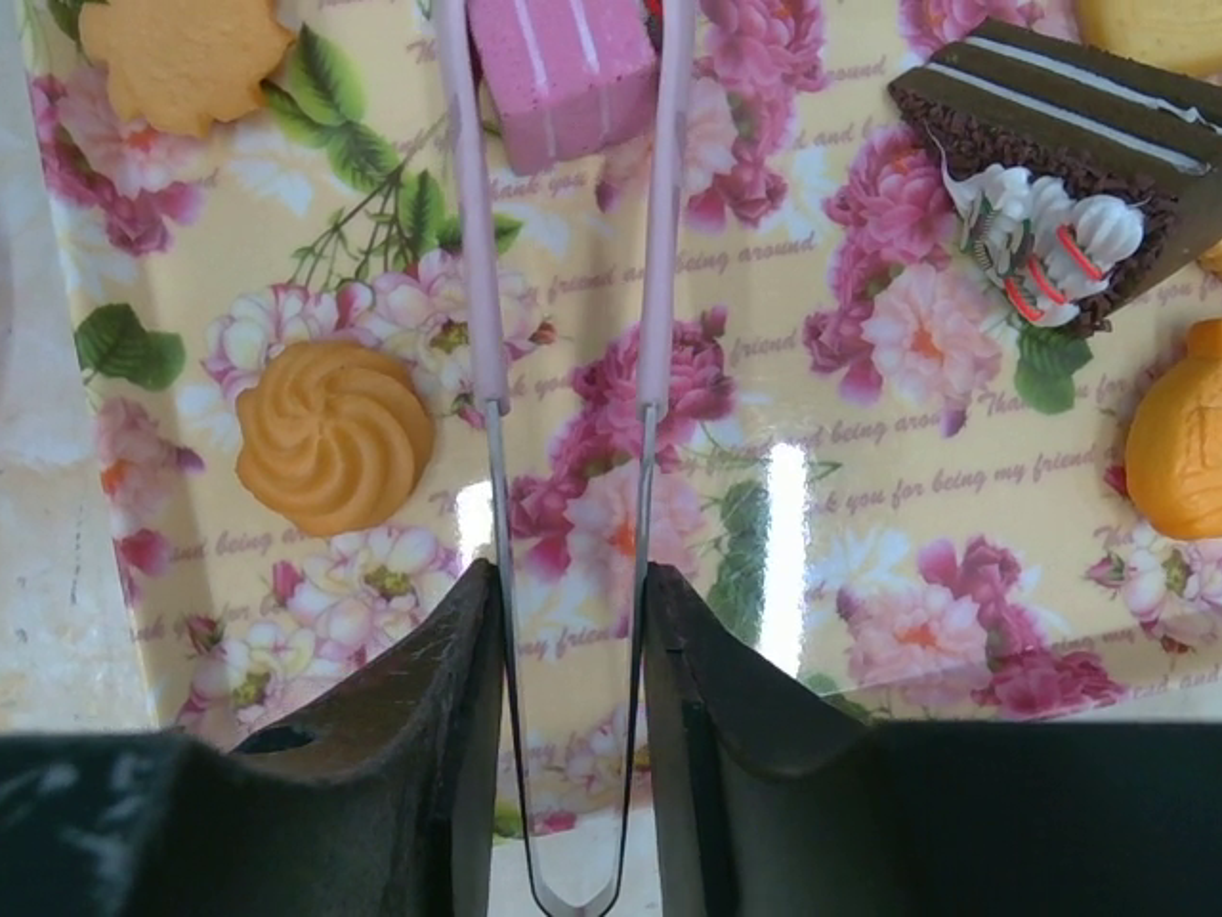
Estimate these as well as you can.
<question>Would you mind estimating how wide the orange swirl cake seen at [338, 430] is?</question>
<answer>Around 0.039 m.</answer>
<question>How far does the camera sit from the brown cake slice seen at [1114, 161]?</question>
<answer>Around 0.150 m.</answer>
